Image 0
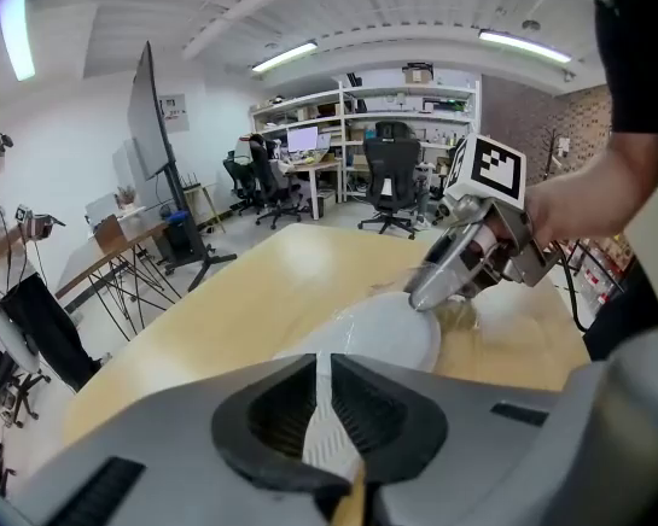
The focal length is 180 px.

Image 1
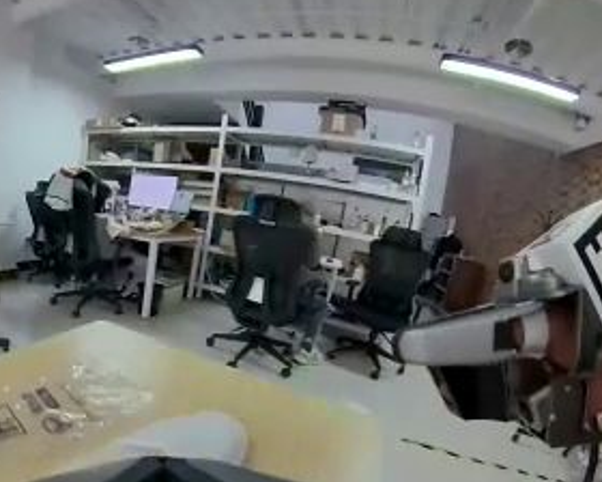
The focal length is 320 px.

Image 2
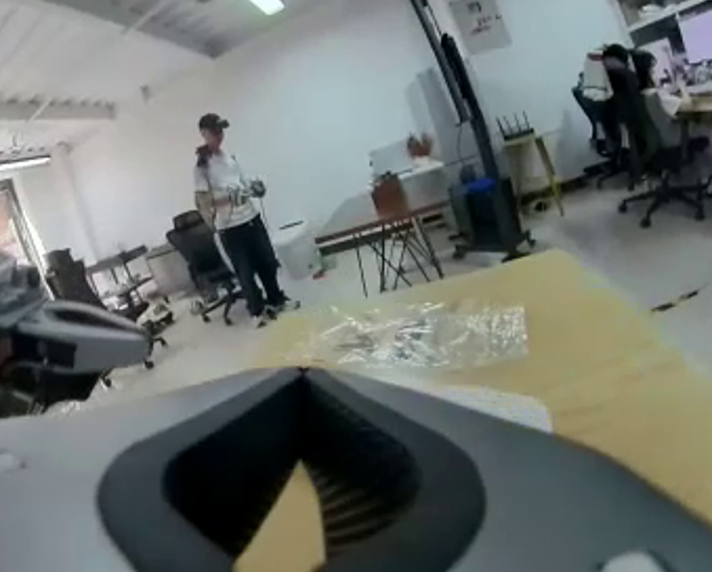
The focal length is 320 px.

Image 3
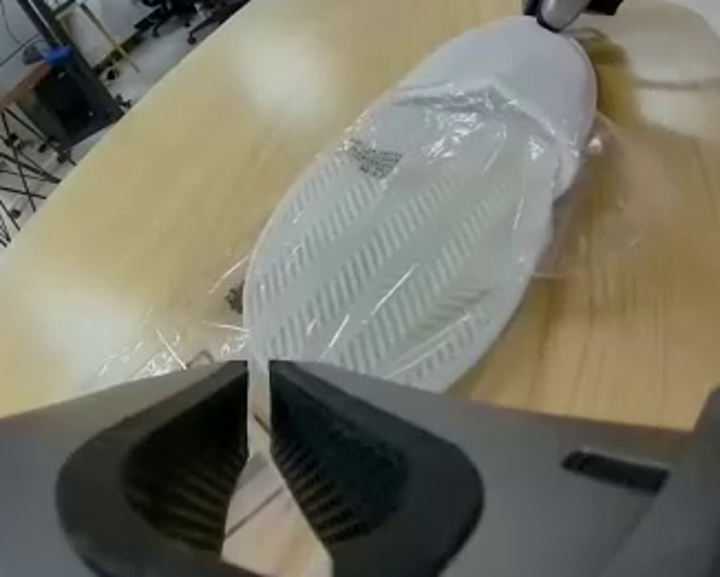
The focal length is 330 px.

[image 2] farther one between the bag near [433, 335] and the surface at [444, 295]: the surface at [444, 295]
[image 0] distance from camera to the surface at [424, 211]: 7.2 feet
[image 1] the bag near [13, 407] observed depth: 0.8 feet
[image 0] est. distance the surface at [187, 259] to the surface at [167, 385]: 6.8 feet
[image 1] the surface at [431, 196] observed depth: 26.6 feet
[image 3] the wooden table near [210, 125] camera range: 0.8 feet
